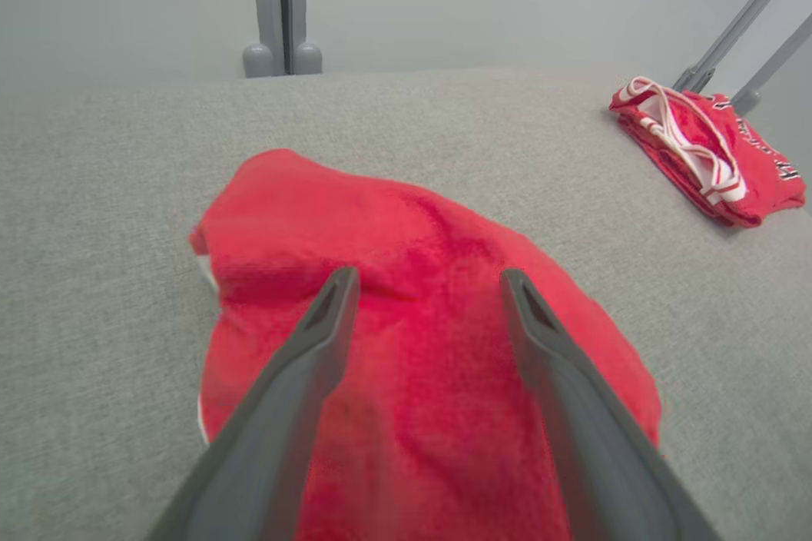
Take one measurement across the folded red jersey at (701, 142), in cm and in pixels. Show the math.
True size ≈ 16.5 cm
Endpoints: (638, 77), (771, 214)
Size in pixels = sqrt((771 - 638)^2 + (214 - 77)^2) = 191 px
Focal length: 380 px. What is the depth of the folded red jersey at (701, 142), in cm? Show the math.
Depth = focal length * true size / size in pixels = 380 * 16.5 / 191 = 32.8 cm
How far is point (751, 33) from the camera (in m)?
0.879
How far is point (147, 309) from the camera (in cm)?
15.9
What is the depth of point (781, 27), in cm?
82.1
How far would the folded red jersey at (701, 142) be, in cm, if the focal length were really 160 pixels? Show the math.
Depth = focal length * true size / size in pixels = 160 * 16.5 / 191 = 13.8 cm
